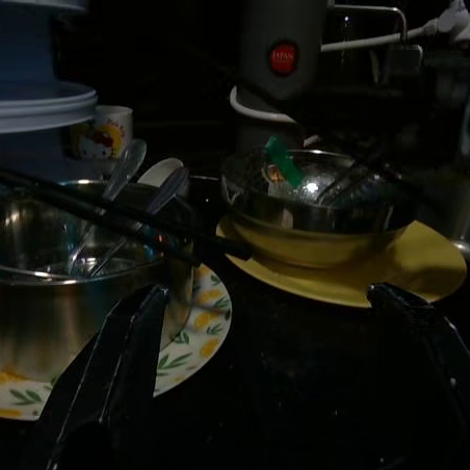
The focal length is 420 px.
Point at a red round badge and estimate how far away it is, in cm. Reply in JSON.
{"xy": [282, 56], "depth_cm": 57.5}
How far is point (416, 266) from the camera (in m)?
0.357
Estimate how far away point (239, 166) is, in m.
0.389
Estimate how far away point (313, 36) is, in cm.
58.2
